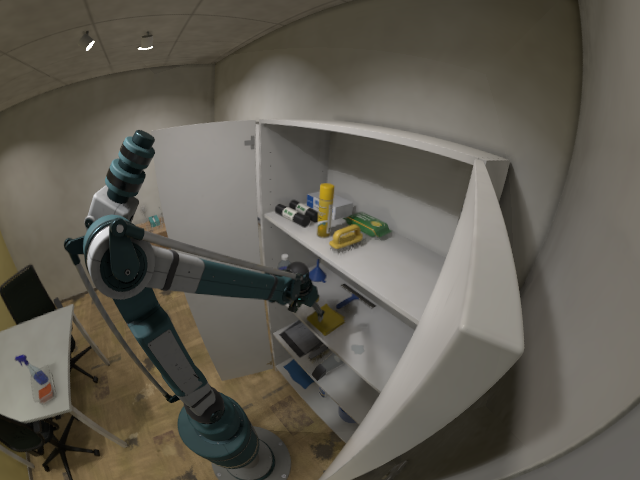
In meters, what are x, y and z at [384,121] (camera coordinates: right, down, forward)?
(0.288, -0.530, 0.983)

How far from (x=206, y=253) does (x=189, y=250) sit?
0.039 m

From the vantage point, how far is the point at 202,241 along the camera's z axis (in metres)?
1.080

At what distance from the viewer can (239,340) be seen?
4.917 feet

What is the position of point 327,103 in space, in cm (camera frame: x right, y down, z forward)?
(4.1, -74.9, 120.2)

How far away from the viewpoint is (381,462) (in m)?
0.093

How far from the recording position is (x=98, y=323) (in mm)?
1889

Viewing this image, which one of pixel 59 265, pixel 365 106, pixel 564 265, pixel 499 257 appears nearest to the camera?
pixel 499 257

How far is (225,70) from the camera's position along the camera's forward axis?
207.9 centimetres

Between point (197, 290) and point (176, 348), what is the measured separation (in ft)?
0.471

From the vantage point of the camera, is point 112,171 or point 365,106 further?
point 365,106

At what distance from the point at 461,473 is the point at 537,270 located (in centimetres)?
62.8

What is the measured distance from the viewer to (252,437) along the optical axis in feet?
2.475

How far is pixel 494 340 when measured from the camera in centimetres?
4.0

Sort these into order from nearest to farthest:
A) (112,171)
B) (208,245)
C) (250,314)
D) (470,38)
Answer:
(112,171), (470,38), (208,245), (250,314)

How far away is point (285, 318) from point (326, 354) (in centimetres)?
37.8

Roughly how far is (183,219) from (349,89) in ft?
3.322

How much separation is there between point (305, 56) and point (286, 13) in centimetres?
32.8

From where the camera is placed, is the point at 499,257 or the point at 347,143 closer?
the point at 499,257

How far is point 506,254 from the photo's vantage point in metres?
0.071

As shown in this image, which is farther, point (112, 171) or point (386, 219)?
point (386, 219)

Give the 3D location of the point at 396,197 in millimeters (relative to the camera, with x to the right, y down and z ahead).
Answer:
(336, -187, 1031)

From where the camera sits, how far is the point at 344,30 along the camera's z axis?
935 millimetres
